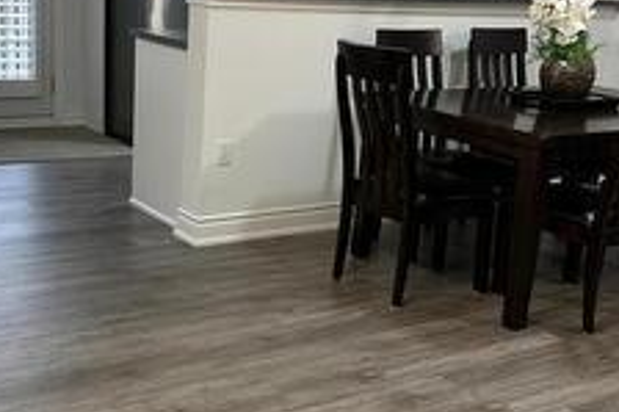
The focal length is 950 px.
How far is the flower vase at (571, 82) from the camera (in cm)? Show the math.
Opposite edges: (539, 79), (595, 79)
Actual size ≈ 23.7 cm
Apparent size = 595 − 539 = 56 px
Depth = focal length × actual size / apparent size = 950 × 23.7 / 56 = 402.1 cm
